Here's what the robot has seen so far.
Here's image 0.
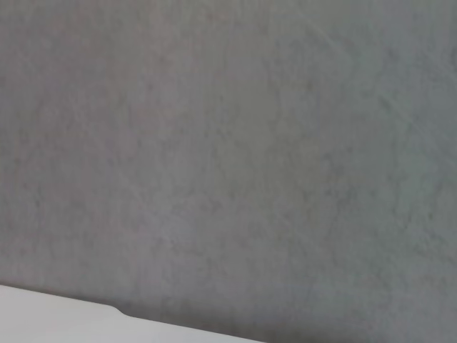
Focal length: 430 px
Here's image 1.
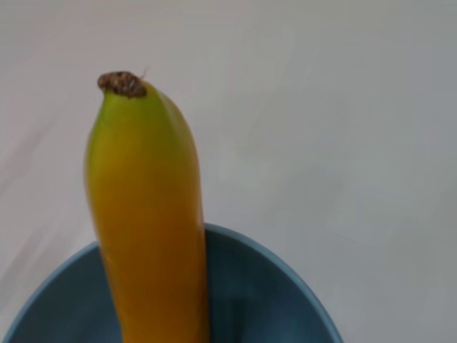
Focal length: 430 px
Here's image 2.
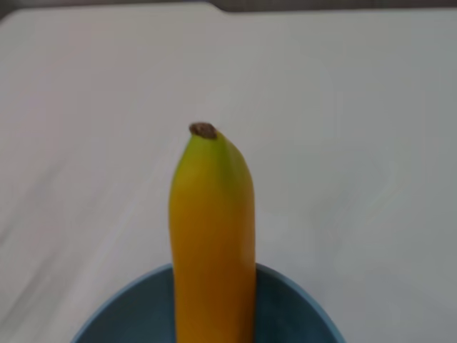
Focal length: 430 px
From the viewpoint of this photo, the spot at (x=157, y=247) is 31.6 cm away.
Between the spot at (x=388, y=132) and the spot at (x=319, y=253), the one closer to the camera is the spot at (x=319, y=253).
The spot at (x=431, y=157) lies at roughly 30.8 cm from the camera.
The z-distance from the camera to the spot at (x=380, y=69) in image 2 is 37.8 cm.
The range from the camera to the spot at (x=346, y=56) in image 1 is 35.3 cm.
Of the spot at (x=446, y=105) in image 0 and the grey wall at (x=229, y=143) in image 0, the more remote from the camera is the grey wall at (x=229, y=143) in image 0.
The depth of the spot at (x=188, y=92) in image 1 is 37.0 cm.
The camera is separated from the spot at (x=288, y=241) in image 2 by 29.6 cm.
